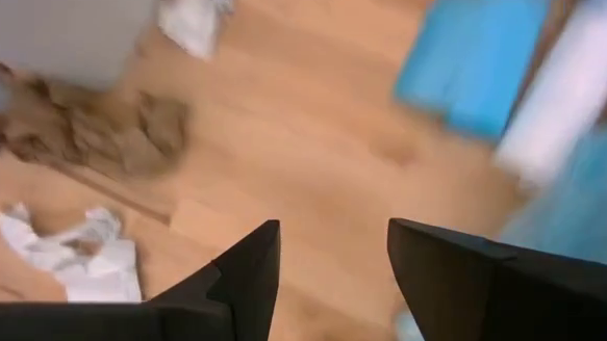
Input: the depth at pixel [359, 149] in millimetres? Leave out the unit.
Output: 309
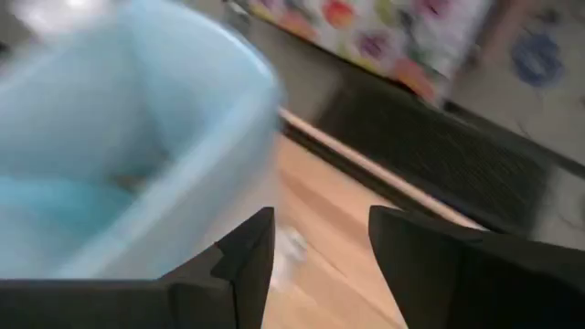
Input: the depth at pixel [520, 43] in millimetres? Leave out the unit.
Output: 1748
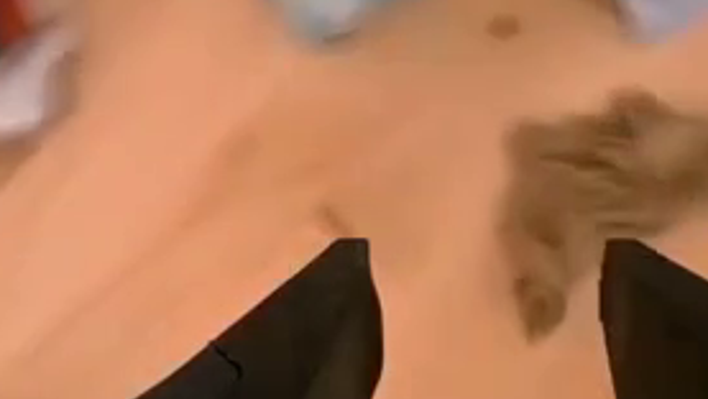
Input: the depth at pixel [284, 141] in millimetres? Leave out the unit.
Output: 301
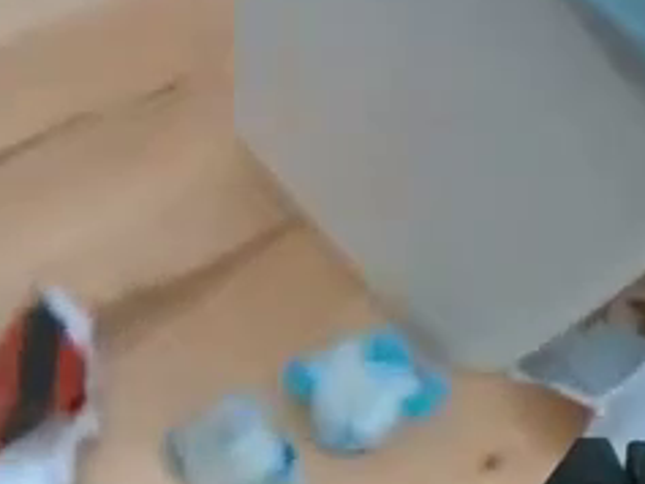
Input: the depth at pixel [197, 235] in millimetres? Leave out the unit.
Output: 391
